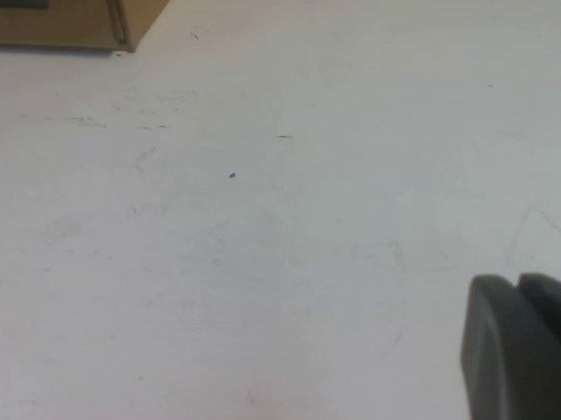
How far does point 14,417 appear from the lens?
0.800 feet

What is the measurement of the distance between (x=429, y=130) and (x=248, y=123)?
113mm

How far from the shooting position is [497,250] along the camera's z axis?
30.4cm

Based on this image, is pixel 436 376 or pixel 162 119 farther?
pixel 162 119

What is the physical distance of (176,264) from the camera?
0.992ft

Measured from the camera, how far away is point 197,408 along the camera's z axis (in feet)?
0.802

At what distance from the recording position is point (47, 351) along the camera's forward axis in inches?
10.49

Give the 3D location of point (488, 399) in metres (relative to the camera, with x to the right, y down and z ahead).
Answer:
(0.017, 0.015, 0.051)

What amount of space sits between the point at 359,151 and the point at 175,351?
0.554 feet

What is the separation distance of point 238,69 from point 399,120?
0.129 metres

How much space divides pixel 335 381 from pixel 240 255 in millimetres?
83

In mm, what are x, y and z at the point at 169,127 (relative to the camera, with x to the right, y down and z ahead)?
(-71, -53, 395)

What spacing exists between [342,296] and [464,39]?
0.277 meters

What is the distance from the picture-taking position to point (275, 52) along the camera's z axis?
0.468 meters

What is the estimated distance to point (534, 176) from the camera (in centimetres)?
34.6

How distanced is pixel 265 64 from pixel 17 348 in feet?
0.887

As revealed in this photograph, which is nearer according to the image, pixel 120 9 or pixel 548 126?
pixel 548 126

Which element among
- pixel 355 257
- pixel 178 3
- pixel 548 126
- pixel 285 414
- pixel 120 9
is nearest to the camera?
pixel 285 414

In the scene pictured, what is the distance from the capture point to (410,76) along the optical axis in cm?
43.5

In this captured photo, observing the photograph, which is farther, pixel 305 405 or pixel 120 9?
pixel 120 9

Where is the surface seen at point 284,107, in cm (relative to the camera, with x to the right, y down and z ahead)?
(0.3, -6.8, 40.9)

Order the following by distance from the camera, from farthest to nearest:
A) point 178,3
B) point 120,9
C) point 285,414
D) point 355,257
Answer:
point 178,3
point 120,9
point 355,257
point 285,414

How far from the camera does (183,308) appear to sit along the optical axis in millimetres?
282
